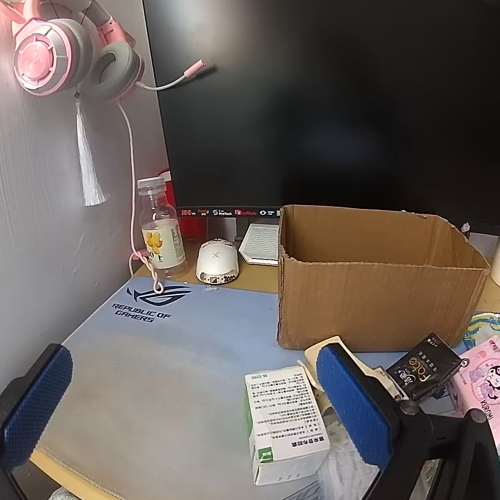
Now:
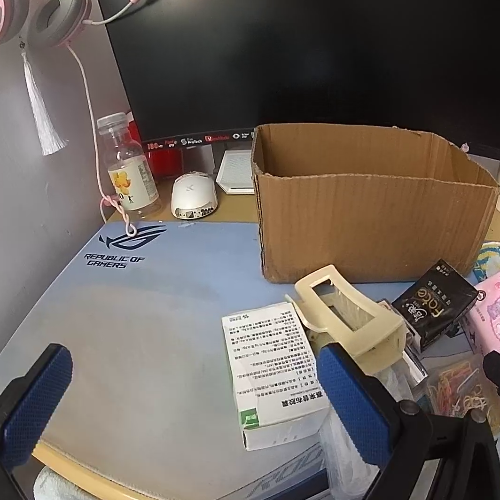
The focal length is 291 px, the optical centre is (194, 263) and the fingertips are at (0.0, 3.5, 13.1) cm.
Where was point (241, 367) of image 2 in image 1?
[260, 415]
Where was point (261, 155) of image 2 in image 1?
[284, 233]
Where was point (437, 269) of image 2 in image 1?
[428, 341]
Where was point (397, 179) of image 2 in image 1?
[398, 267]
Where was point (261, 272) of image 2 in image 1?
[276, 339]
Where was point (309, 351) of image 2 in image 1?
[315, 405]
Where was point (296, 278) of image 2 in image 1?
[306, 346]
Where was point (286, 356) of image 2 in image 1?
[297, 409]
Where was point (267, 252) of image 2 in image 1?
[283, 322]
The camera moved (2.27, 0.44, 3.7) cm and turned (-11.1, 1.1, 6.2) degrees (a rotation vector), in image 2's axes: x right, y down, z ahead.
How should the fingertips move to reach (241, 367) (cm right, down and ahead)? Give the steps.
In image 1: (260, 415)
Lens distortion: too large to triangulate
Depth ≈ 14.6 cm
Right of the camera ≈ 2.5 cm
Down from the camera ≈ 5.5 cm
Offset = (right, down, depth) - fingertips = (2.5, 5.5, 14.6) - (0.0, 3.5, 13.1) = (2.5, 2.0, 1.5) cm
If I closed now, would that point be between the fingertips? no
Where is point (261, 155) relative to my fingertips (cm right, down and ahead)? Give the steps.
In image 1: (284, 233)
Lens distortion: too large to triangulate
Depth ≈ 30.4 cm
Right of the camera ≈ 7.5 cm
Down from the camera ≈ -12.1 cm
Offset = (right, down, depth) - fingertips = (7.5, -12.1, 30.4) - (0.0, 3.5, 13.1) = (7.5, -15.6, 17.3) cm
If I closed now, would that point be between the fingertips? no
